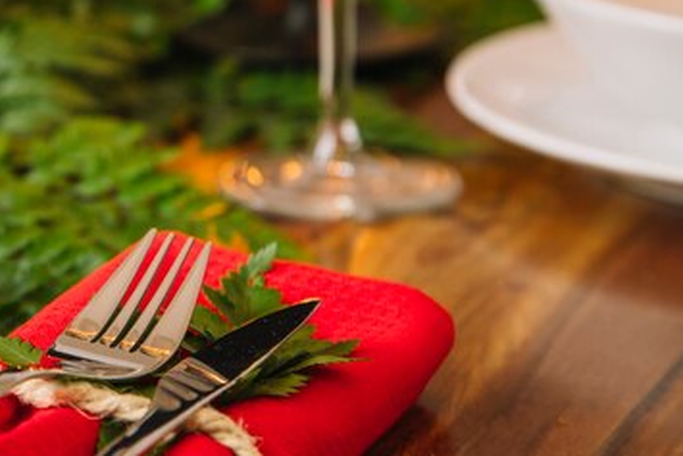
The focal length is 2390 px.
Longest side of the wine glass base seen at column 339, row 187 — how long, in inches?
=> approximately 2.9 inches
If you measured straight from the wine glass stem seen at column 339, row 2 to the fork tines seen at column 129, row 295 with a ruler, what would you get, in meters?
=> approximately 0.195 meters
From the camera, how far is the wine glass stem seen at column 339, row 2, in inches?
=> approximately 29.3 inches
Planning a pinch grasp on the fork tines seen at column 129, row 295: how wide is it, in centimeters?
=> approximately 2.3 centimeters
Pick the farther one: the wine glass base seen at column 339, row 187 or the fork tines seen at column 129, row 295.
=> the wine glass base
